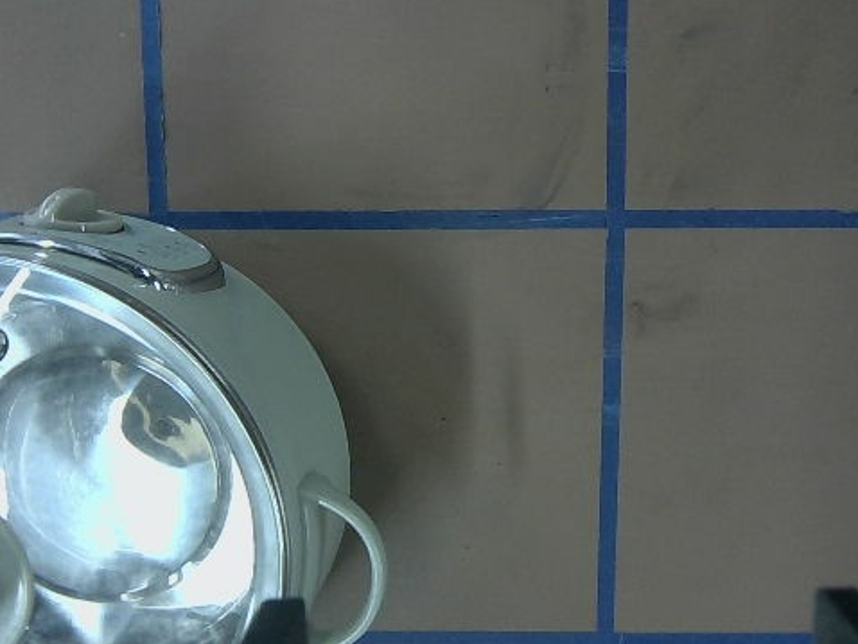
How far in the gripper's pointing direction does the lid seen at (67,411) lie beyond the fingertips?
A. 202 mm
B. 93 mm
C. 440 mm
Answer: A. 202 mm
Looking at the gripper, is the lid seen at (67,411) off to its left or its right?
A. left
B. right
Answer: A. left
